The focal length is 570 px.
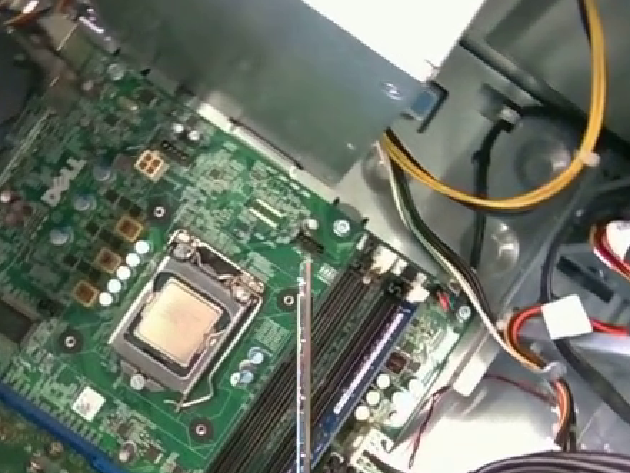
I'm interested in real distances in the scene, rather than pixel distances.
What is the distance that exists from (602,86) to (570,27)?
0.038 m

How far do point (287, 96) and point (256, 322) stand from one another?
0.112 metres

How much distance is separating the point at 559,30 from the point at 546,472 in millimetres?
181

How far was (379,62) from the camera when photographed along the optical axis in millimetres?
143

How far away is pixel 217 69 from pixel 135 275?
102 mm

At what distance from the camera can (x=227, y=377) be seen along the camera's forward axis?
10.42 inches

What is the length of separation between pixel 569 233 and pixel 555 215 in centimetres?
1.2

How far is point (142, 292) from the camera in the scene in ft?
0.850

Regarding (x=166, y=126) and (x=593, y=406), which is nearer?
(x=593, y=406)

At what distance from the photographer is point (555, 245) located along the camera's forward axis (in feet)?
0.759

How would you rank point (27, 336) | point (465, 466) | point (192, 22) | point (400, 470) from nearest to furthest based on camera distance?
point (192, 22), point (400, 470), point (27, 336), point (465, 466)

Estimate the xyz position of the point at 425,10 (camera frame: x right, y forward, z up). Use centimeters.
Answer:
(2.6, 14.0, 5.3)

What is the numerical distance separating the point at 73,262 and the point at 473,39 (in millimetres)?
225

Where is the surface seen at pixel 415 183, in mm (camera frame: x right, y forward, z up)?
(50, 295, 26)

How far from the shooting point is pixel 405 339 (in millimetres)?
277

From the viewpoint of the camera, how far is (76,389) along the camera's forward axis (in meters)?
0.256

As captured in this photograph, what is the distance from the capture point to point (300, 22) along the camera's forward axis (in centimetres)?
15.0

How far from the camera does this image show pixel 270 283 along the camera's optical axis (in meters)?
0.271

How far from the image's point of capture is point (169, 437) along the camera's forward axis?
25.9 cm

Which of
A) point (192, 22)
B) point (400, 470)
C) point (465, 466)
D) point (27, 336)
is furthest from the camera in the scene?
point (465, 466)

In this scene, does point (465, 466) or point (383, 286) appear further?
point (465, 466)

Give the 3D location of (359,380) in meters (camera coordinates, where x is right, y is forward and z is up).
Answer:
(0.019, 0.246, -0.063)

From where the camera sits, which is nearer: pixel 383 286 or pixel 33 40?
pixel 33 40
